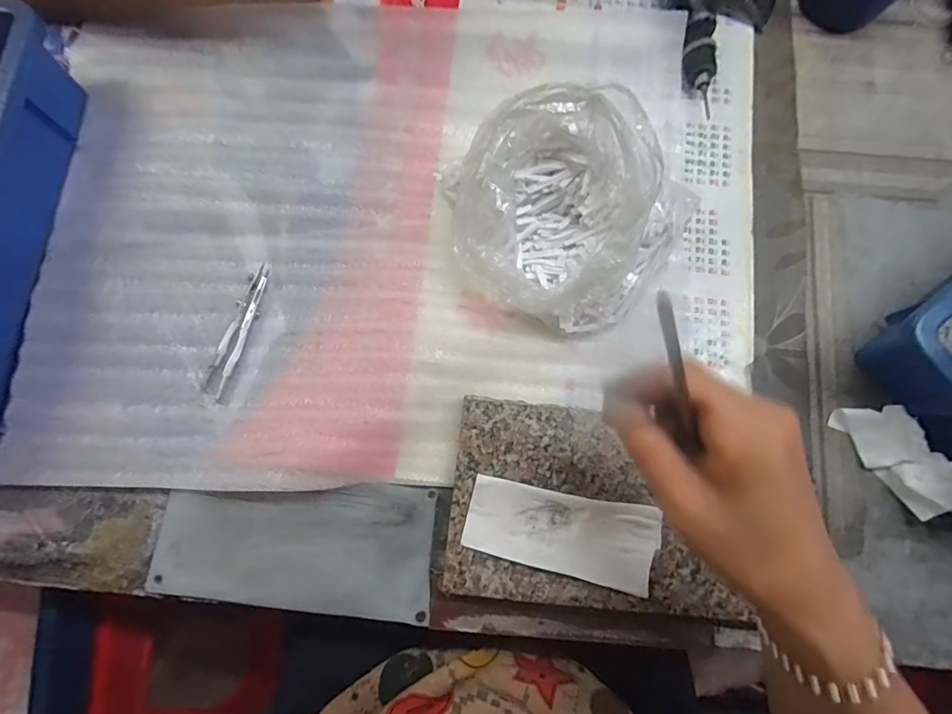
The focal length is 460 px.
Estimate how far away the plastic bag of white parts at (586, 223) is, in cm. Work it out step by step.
Endpoints: (443, 194), (695, 196)
Real size ≈ 19.0 cm
Size in pixels = sqrt((695 - 443)^2 + (196 - 194)^2) = 252 px
Depth = focal length * real size / size in pixels = 460 * 19.0 / 252 = 34.7 cm
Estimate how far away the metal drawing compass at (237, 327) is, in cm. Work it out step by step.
Endpoints: (266, 263), (211, 396)
Real size ≈ 11.4 cm
Size in pixels = sqrt((266 - 211)^2 + (396 - 263)^2) = 144 px
Depth = focal length * real size / size in pixels = 460 * 11.4 / 144 = 36.4 cm
